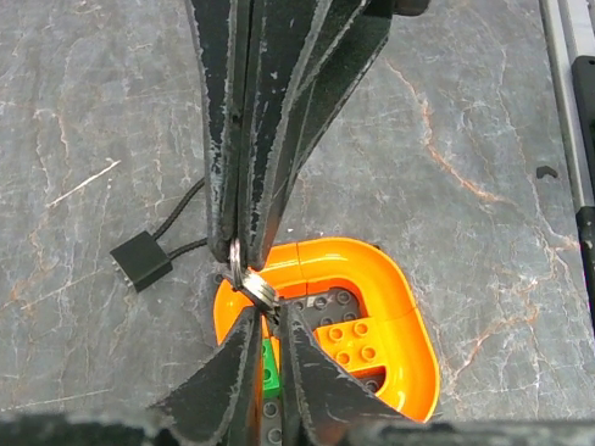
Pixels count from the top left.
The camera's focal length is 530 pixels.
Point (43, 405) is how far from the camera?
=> 0.322 m from the camera.
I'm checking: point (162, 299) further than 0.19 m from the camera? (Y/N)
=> Y
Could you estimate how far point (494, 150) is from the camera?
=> About 0.453 m.
